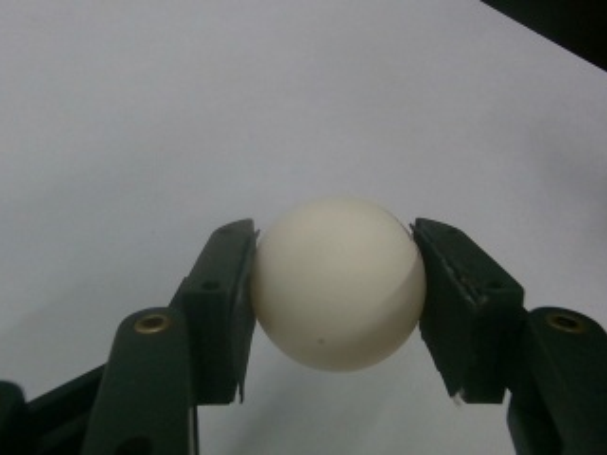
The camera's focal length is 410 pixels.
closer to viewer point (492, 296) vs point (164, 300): point (492, 296)
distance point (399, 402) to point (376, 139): 0.154 m
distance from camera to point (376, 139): 0.253 m
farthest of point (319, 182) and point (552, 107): point (552, 107)
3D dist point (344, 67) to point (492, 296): 0.257 m
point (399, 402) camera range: 0.160 m
